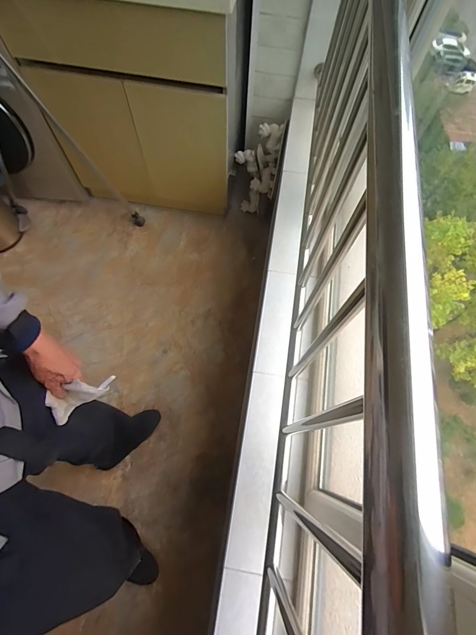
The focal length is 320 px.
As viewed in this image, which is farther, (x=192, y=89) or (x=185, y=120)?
(x=185, y=120)

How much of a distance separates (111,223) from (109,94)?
22.30 inches

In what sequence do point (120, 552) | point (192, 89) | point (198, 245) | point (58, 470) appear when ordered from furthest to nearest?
point (198, 245), point (58, 470), point (192, 89), point (120, 552)

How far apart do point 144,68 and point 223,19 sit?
32.9 centimetres

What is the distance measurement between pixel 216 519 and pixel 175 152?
140.4cm

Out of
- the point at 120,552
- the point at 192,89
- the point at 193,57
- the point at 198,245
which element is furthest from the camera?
the point at 198,245

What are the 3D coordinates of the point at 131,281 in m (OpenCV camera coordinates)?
(-0.472, -0.168, 1.403)

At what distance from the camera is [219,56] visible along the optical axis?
0.895 meters

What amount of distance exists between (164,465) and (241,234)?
104.8 cm

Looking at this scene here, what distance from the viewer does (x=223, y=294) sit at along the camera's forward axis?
4.604 ft

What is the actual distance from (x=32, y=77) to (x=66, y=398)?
110.3 cm

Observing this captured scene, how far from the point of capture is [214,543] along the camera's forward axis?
1.043 metres

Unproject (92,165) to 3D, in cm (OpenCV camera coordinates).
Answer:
(-62.3, -65.8, 133.8)

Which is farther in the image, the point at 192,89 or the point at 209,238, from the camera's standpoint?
the point at 209,238

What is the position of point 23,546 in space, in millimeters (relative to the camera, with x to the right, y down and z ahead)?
(-298, 315, 455)

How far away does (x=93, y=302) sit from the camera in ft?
4.490

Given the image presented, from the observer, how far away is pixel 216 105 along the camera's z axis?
1078 mm

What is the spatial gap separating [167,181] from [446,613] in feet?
5.108

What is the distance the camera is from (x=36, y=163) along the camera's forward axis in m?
1.325

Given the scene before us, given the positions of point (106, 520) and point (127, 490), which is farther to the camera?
point (127, 490)

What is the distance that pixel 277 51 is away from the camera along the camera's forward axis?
1219 mm

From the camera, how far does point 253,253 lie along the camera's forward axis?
1471mm

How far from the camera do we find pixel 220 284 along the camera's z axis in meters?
1.427
